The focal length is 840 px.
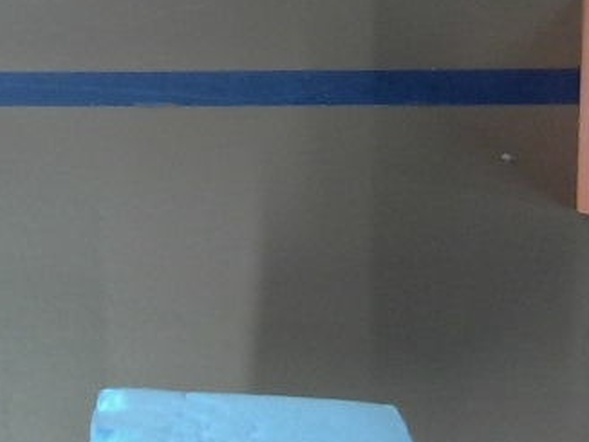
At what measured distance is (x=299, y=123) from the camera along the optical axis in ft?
0.79

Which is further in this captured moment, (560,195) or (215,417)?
(560,195)

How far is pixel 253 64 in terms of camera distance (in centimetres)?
24.1

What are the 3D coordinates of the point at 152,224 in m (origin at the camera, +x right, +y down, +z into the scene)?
(-0.041, 0.001, 0.242)

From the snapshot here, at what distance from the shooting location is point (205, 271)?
0.24 m

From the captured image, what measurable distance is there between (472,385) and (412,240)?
4.6 cm

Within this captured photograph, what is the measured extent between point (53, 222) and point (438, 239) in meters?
0.11

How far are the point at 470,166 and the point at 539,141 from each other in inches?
0.79

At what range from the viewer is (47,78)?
238 mm

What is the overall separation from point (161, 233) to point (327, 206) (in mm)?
49

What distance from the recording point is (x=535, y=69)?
24.5 centimetres

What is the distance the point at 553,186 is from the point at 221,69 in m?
0.10

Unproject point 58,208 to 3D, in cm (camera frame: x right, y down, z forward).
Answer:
(-6.9, -0.4, 24.0)

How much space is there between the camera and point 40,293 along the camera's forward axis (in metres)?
0.24

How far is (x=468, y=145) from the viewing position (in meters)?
0.24

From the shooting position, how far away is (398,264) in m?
0.25

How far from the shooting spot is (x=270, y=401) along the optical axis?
165 millimetres

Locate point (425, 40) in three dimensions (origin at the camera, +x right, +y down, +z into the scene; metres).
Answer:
(0.036, -0.051, 0.243)

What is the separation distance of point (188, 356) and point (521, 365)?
9.7 cm

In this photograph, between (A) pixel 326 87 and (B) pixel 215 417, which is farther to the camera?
(A) pixel 326 87
